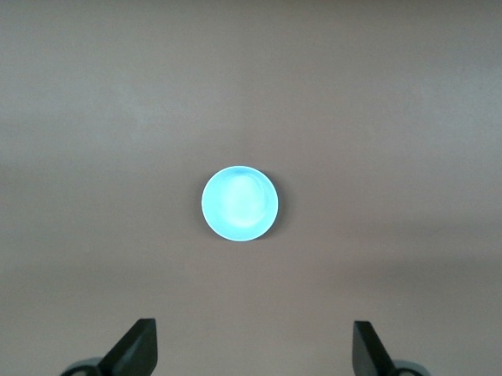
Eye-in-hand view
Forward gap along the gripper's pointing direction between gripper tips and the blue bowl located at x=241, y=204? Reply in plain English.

That'd be 40.7 centimeters.

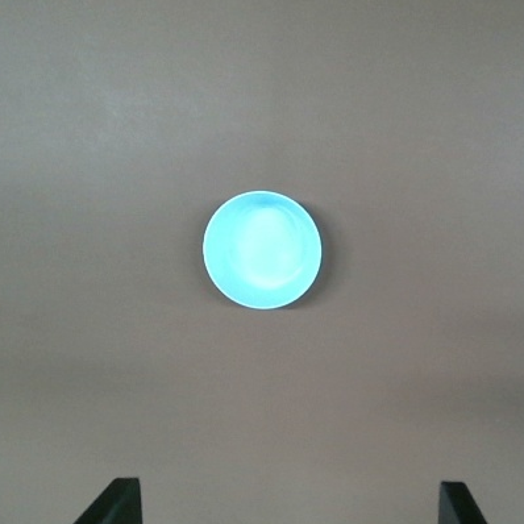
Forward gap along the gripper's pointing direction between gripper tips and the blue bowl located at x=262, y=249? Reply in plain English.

That'd be 40.1 centimeters.

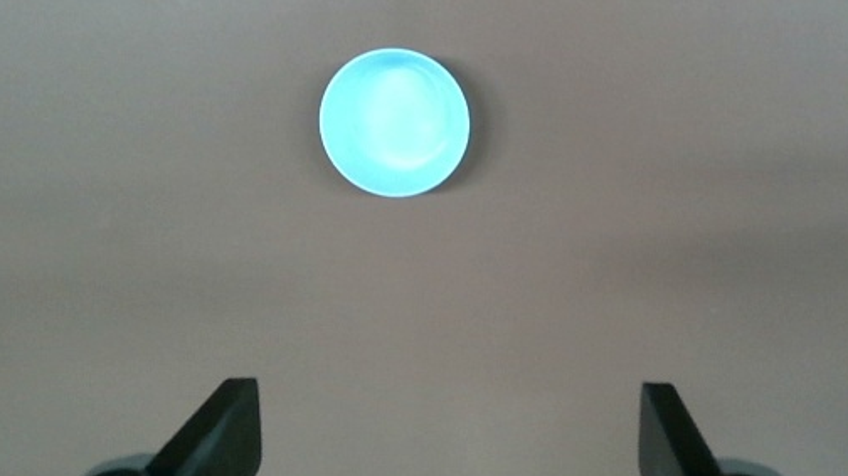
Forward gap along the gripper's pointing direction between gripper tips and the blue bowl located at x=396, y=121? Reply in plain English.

That'd be 40.4 centimeters.

